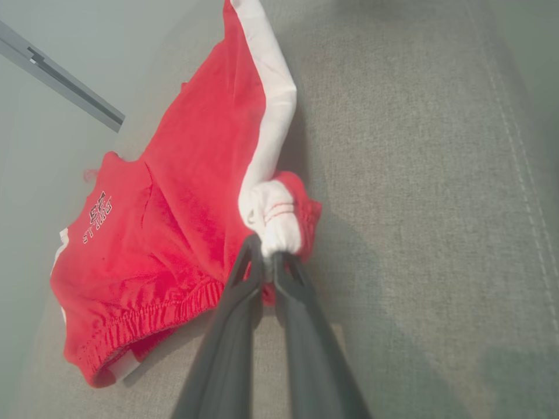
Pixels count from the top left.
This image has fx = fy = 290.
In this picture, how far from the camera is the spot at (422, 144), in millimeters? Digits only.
171
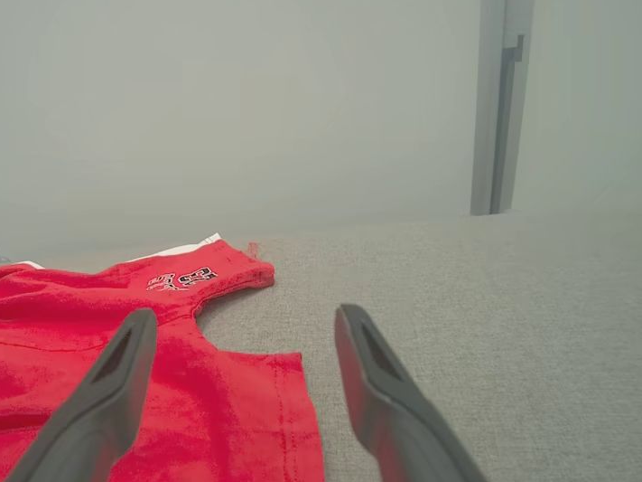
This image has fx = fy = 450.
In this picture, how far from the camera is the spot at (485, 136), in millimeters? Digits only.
735
